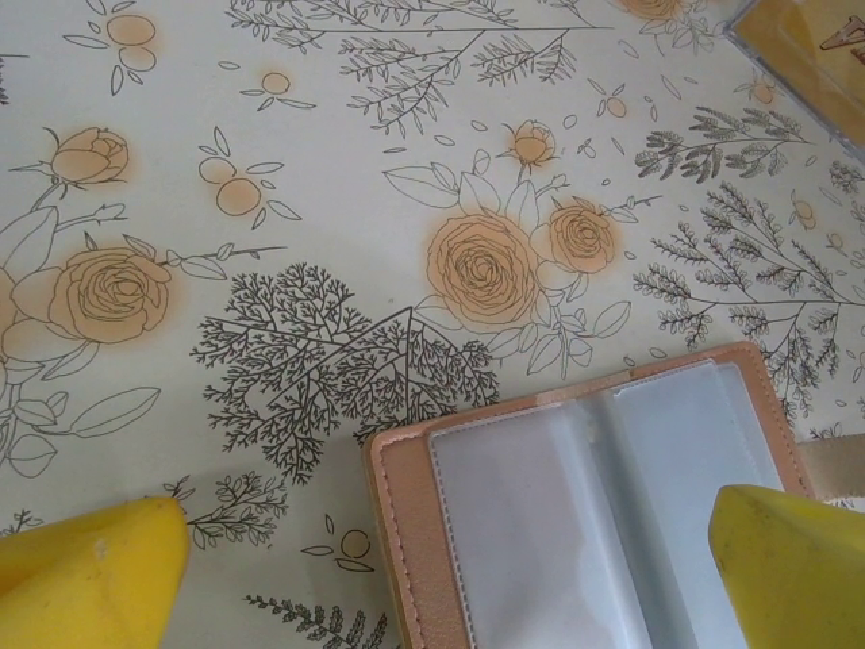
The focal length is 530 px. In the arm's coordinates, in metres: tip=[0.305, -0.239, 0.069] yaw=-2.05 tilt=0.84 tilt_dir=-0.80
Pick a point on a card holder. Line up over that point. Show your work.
Card holder: pixel (545, 517)
Spot straight below the gripper: (390, 515)
Gap right in the image ≈ 0.049 m
Gap up in the image ≈ -0.001 m
Image right, in the arm's axes = (cos(yaw), sin(yaw)) = (cos(-2.05), sin(-2.05)) = (-0.461, -0.887)
Image up, in the arm's axes = (-sin(yaw), cos(yaw)) = (0.887, -0.461)
Move = gap right * image right + gap up * image up = 0.049 * (-0.461, -0.887) + (-0.001) * (0.887, -0.461) = (-0.023, -0.043) m
New position = tip + move = (0.305, -0.239) + (-0.023, -0.043) = (0.282, -0.282) m
Length of the move = sqrt((-0.023)^2 + (-0.043)^2) = 0.049 m
Lined up before the move (within 0.02 m)? 0.049 >= 0.02, so no
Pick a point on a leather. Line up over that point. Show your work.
Leather: pixel (400, 467)
Spot straight below the gripper: (390, 515)
Gap right in the image ≈ 0.003 m
Gap up in the image ≈ 0.012 m
Image right, in the arm's axes = (cos(yaw), sin(yaw)) = (cos(-2.05), sin(-2.05)) = (-0.461, -0.887)
Image up, in the arm's axes = (-sin(yaw), cos(yaw)) = (0.887, -0.461)
Move = gap right * image right + gap up * image up = 0.003 * (-0.461, -0.887) + 0.012 * (0.887, -0.461) = (0.009, -0.008) m
New position = tip + move = (0.305, -0.239) + (0.009, -0.008) = (0.314, -0.247) m
Length of the move = sqrt(0.009^2 + (-0.008)^2) = 0.012 m
Lined up before the move (within 0.02 m)? 0.012 < 0.02, so yes
